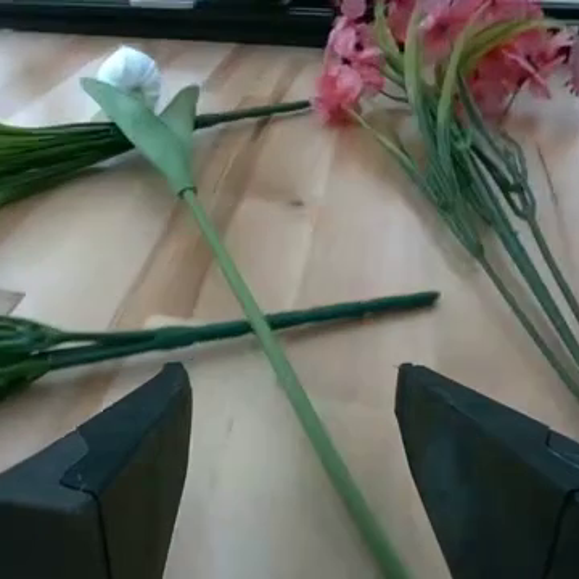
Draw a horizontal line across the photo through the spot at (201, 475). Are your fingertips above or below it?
above
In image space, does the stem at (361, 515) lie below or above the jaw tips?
below
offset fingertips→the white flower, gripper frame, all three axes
left: 7.0cm; up: 7.2cm; forward: 17.9cm
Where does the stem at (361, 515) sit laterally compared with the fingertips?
right: 1.4cm
